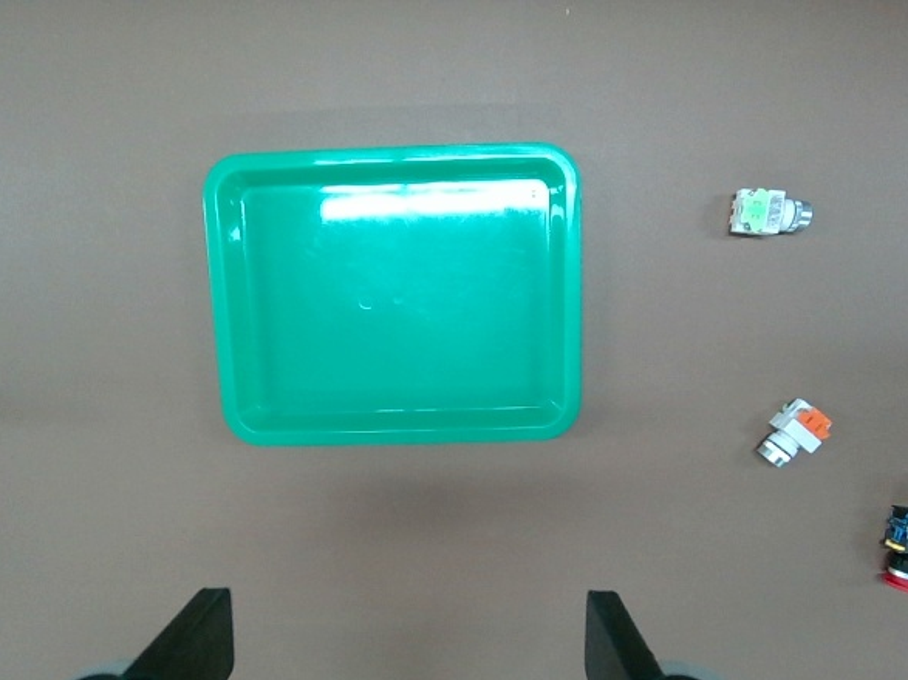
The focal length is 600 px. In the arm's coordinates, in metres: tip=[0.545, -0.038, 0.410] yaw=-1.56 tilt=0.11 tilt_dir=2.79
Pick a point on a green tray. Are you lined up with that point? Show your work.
Green tray: at (393, 200)
Where the gripper would land: (454, 361)
Gap right in the picture: about -0.052 m
Gap up in the picture: about 0.151 m
Picture right, in the arm's axes = (cos(yaw), sin(yaw)) = (cos(-1.56), sin(-1.56)) = (0.011, -1.000)
Picture up, in the arm's axes = (-sin(yaw), cos(yaw)) = (1.000, 0.011)
Move = gap right * picture right + gap up * picture up = -0.052 * (0.011, -1.000) + 0.151 * (1.000, 0.011) = (0.150, 0.054) m
Goal = tip + move = (0.545, -0.038) + (0.150, 0.054) = (0.695, 0.016) m
Distance to move = sqrt(0.150^2 + 0.054^2) = 0.159 m
Lined up (within 0.02 m)? 0.159 >= 0.02, so no
